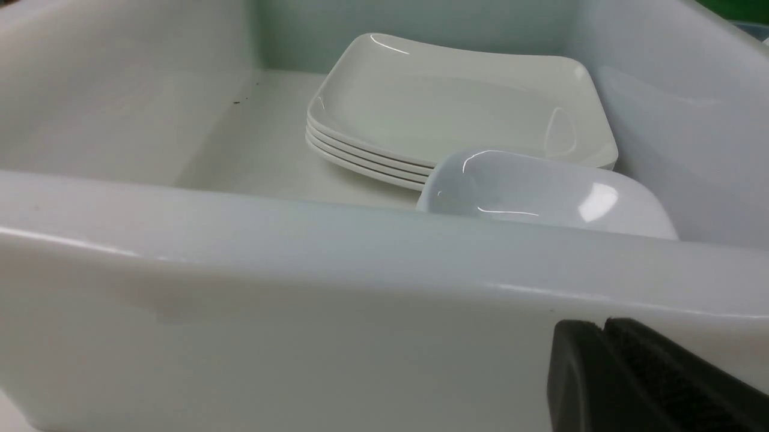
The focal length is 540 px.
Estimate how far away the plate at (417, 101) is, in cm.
43.9
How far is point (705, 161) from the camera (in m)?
0.32
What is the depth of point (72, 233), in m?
0.12
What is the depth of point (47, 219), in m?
0.13
